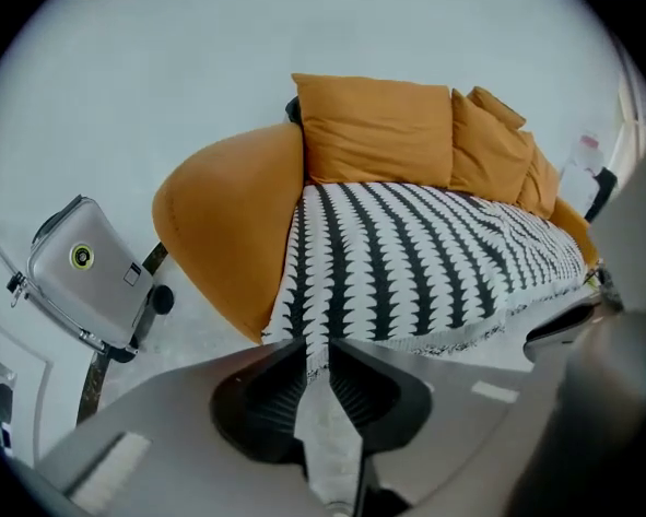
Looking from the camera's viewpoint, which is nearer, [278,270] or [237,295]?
[237,295]

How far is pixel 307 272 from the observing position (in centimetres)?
23.4

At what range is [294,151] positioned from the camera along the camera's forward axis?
34.2 cm

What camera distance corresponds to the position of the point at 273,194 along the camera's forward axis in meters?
0.23

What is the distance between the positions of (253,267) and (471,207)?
1.954ft

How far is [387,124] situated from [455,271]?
0.43m

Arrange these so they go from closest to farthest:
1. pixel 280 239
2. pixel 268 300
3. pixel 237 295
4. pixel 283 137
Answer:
pixel 237 295, pixel 268 300, pixel 280 239, pixel 283 137

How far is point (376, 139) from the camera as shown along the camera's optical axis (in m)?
0.40

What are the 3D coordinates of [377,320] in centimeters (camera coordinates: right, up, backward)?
(6.9, -7.9, -19.5)

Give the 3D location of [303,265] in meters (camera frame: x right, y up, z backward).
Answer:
(-0.029, -0.010, -0.243)

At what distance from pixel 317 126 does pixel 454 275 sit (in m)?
0.48

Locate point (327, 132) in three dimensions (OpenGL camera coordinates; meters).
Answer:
(0.012, 0.346, -0.391)

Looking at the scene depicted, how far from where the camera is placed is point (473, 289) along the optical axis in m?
0.21

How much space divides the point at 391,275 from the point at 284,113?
26.15 inches

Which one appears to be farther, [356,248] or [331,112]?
[331,112]

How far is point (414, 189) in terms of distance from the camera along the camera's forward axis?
1.480ft

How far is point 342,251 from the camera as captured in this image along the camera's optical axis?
0.26 metres

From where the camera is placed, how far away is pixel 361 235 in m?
0.28

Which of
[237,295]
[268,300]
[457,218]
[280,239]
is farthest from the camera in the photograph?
[457,218]

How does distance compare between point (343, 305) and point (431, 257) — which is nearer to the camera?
point (343, 305)

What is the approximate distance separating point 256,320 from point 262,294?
0.132ft

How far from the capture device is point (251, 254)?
0.566ft

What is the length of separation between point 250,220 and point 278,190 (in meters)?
0.10
